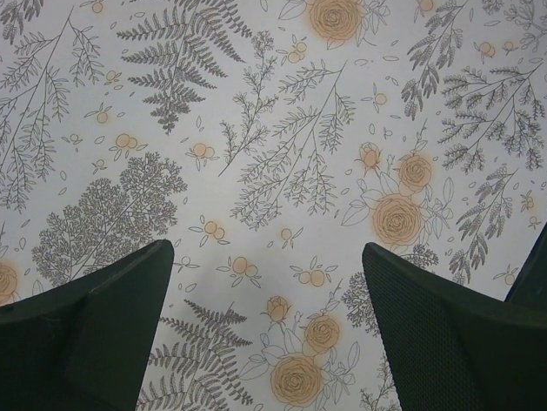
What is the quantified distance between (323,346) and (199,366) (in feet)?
0.315

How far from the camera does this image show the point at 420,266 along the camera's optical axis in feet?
0.887

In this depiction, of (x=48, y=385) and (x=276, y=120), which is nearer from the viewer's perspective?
(x=48, y=385)

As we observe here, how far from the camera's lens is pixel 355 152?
0.272 meters

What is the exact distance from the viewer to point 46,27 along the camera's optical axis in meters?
0.262

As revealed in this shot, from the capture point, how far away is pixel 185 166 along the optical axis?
26.3 centimetres

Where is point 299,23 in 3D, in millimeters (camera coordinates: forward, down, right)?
(274, -146, 21)

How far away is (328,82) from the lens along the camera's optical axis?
0.895 feet

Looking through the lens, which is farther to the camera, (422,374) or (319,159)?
(319,159)

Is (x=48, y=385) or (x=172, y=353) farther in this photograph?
(x=172, y=353)

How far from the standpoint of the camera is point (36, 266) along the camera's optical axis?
0.831 ft

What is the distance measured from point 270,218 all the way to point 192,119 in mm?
98

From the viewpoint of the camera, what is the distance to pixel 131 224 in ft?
0.849

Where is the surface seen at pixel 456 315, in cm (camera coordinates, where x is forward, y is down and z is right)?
(7.5, 2.4, 4.0)

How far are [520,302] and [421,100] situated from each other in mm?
181

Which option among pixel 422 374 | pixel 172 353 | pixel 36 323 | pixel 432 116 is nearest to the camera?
pixel 36 323

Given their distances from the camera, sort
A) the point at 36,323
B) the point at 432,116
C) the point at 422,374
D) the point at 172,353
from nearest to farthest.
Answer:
the point at 36,323 < the point at 422,374 < the point at 172,353 < the point at 432,116

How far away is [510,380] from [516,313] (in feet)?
0.061

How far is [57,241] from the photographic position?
0.837 ft

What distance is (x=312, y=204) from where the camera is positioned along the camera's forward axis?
268mm

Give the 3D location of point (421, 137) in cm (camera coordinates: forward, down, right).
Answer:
(27.5, -5.5, 11.9)

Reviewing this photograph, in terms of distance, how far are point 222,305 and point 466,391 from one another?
0.208 metres

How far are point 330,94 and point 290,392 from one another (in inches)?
9.23
